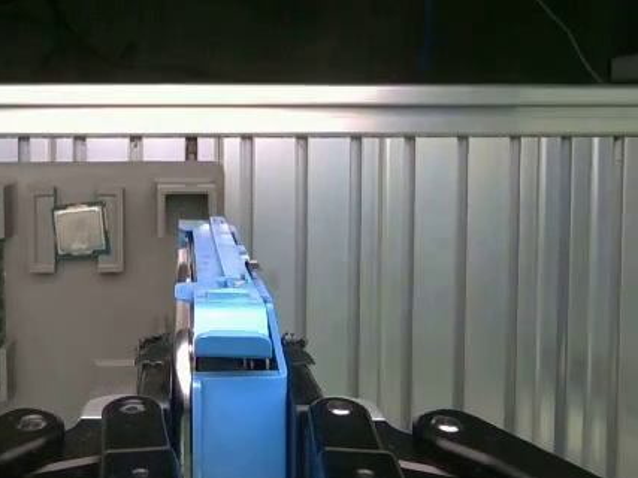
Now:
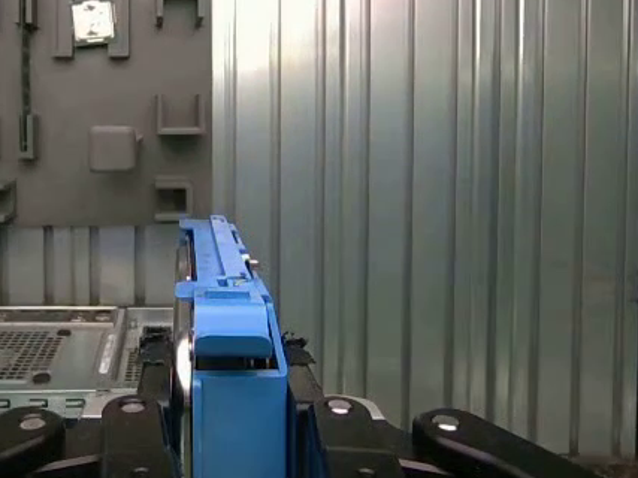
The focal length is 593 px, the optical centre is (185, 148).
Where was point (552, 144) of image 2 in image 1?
[630, 356]
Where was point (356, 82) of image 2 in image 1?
[397, 289]
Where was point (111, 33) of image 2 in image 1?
[101, 245]
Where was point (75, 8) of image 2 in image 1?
[58, 214]
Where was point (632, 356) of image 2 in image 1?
out of view
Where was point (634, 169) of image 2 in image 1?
out of view
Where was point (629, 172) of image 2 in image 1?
out of view
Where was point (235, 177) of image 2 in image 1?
hidden
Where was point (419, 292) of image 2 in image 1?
out of view
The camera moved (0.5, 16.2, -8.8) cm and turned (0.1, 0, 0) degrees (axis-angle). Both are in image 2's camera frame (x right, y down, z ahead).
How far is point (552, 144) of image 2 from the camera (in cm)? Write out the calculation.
Same point in image 1: (630, 356)
Lens distortion: too large to triangulate
Depth by eye ≈ 53.0 cm
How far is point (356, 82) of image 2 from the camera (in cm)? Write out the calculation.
Same point in image 1: (397, 289)
Lens distortion: small
With the camera's turn undone = (397, 289) rotated by (-0.1, 0, 0) degrees = (397, 290)
Parallax in y = 290 - 82 = 208 px
Pixels from centre = 290 - 148 = 142 px
Depth = (focal length · move down - pixels from centre · move ahead) / parallax = (593 · 16.2 - 142 · (-8.8)) / 208 = (9606.6 - (-1249.6)) / 208 = 10856.2 / 208 = 52.2 cm
